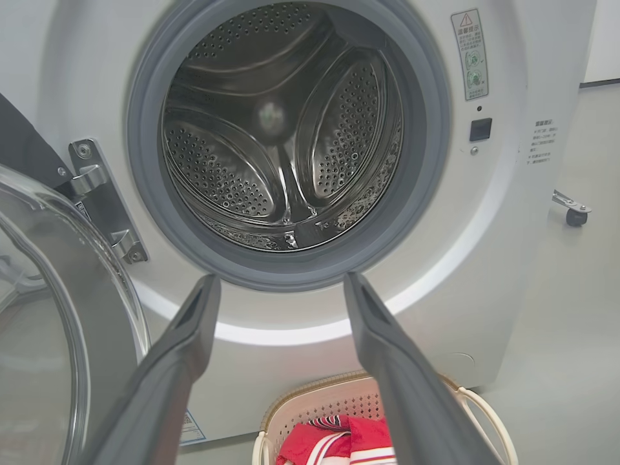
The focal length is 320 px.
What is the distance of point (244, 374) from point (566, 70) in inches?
17.37

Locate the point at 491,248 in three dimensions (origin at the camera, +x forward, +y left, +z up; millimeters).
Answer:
(355, -191, -17)

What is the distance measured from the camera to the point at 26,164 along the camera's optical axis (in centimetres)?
17.3

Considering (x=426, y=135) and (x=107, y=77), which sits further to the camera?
(x=426, y=135)

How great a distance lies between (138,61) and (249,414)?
1.415 ft

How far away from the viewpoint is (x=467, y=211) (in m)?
0.335

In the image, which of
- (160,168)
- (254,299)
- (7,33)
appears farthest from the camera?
(254,299)

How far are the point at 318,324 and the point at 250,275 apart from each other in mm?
104

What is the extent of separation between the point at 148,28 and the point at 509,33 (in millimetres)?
266

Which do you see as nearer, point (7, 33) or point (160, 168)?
point (7, 33)

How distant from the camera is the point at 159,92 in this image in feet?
0.701

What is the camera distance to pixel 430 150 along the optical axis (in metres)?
0.298

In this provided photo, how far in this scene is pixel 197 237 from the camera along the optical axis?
12.17 inches

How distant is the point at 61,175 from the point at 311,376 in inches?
13.69

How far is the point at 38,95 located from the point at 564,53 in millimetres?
400

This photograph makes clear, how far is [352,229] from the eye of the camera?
0.343 m

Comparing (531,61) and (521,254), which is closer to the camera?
(531,61)

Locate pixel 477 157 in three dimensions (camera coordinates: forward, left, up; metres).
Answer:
(0.310, -0.156, 0.070)

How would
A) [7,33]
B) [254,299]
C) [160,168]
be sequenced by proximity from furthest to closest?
[254,299]
[160,168]
[7,33]

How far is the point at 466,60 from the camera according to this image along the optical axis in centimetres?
26.3

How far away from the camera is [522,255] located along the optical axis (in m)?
0.363

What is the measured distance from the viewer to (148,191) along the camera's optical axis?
10.43 inches

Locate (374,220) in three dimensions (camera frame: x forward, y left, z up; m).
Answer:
(0.338, -0.066, 0.013)
